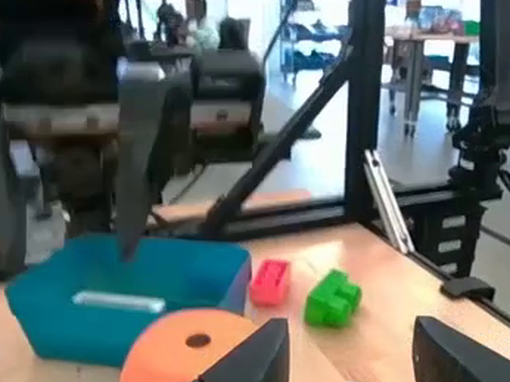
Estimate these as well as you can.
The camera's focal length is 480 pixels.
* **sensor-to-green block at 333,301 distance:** 453 millimetres.
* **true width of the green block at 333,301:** 44 millimetres.
